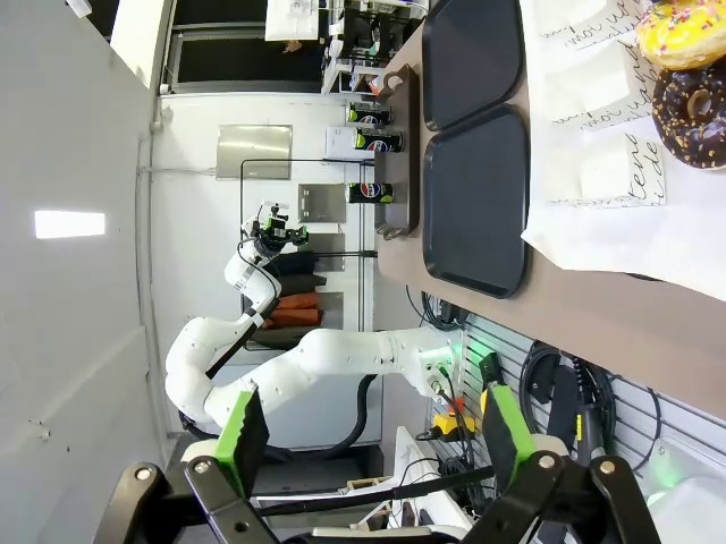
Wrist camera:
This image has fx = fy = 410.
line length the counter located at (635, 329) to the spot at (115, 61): 366.2 cm
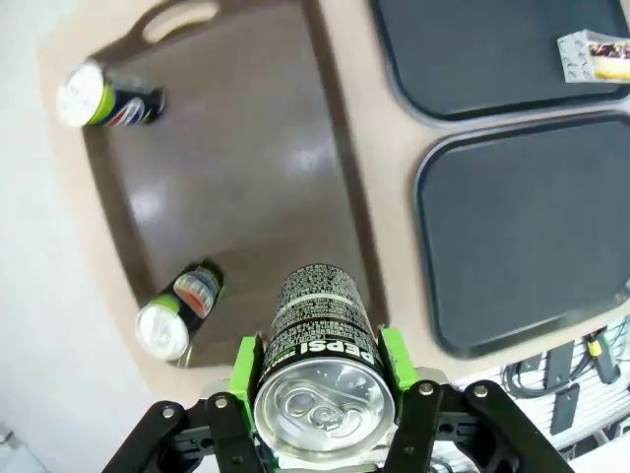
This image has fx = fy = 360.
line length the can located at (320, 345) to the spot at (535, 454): 7.6 cm
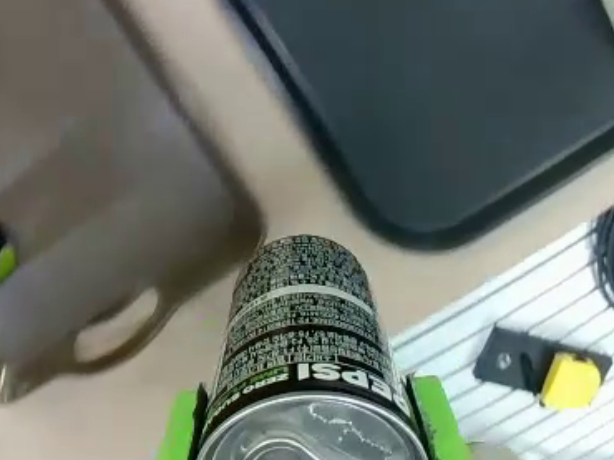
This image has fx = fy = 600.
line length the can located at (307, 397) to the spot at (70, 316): 35.5 cm
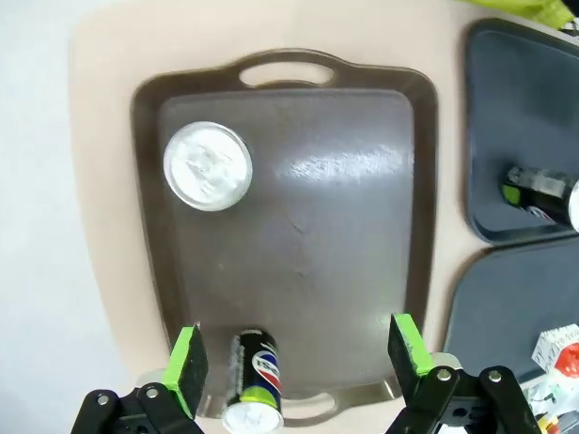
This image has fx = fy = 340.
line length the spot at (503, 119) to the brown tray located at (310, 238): 25.9 cm
